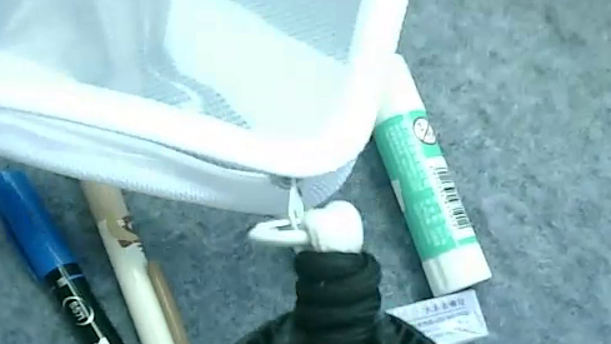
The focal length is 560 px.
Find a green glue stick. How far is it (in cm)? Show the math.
Location: (430, 178)
Endpoints: (391, 187), (446, 165)
Size in pixels = sqrt((446 - 391)^2 + (187 - 165)^2) = 59 px
True size: about 2.0 cm
Depth = focal length * true size / size in pixels = 560 * 2.0 / 59 = 19.0 cm
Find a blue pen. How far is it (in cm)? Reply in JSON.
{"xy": [63, 284], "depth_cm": 18.2}
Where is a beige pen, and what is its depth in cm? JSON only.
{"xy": [138, 284], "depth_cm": 18.4}
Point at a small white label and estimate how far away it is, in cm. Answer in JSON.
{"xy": [442, 315], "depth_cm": 17.4}
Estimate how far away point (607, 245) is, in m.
0.196
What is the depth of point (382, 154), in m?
0.190
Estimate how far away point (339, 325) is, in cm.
11.6
